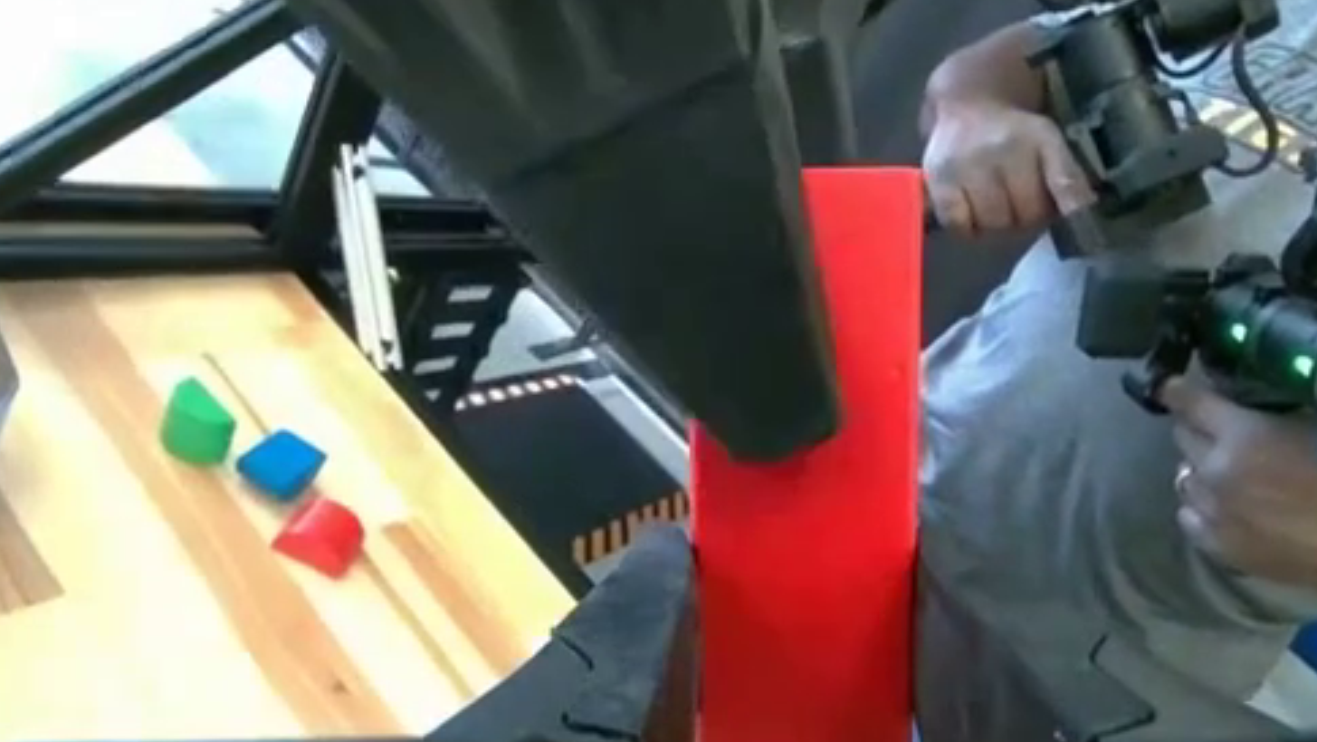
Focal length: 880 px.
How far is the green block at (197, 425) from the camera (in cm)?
45.9
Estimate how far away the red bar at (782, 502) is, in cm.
9.6
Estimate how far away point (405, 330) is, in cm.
74.8
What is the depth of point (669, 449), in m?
2.232
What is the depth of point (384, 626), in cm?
44.9
